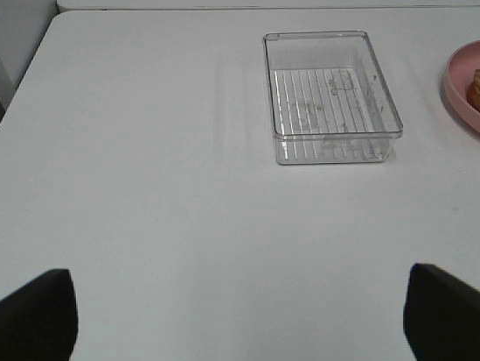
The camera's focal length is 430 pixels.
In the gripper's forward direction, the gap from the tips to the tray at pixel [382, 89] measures 39 centimetres.
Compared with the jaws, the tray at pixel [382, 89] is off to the right.
